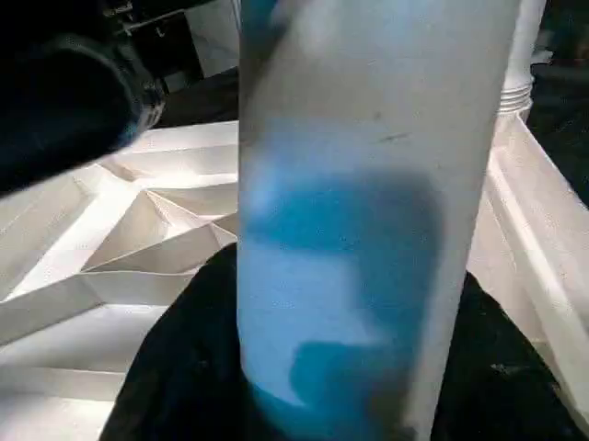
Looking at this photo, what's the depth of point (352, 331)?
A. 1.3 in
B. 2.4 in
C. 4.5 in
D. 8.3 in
B

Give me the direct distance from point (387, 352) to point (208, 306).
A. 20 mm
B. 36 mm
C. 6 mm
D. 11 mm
B

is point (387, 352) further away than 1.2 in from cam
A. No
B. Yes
B

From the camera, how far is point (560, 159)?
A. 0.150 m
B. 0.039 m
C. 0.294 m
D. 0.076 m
C

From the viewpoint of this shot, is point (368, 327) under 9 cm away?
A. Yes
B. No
A

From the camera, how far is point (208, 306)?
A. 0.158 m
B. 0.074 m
B

